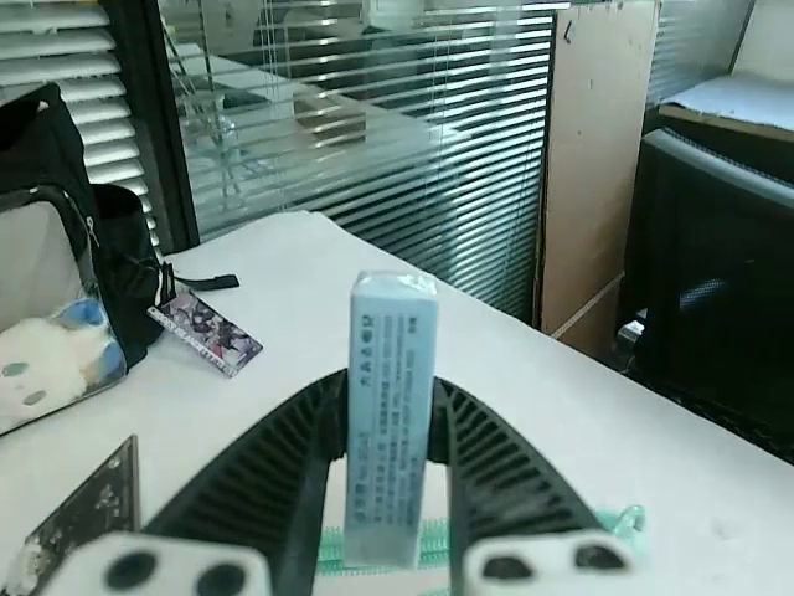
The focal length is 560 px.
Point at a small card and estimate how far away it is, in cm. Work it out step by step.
Pixel: (204, 324)
Opposite edges: (167, 301), (248, 362)
Size in the image = √((248 - 167)² + (362 - 301)²) = 101 px
Actual size ≈ 10.7 cm
Depth = focal length · actual size / size in the image = 560 · 10.7 / 101 = 59.3 cm
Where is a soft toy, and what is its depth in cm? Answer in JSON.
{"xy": [50, 353], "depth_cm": 46.8}
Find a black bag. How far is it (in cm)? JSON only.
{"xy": [75, 222], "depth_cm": 46.1}
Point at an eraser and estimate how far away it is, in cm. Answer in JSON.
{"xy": [391, 421], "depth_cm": 12.1}
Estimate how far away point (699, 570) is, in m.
0.376
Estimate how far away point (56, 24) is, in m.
0.596
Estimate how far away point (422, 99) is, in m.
1.033
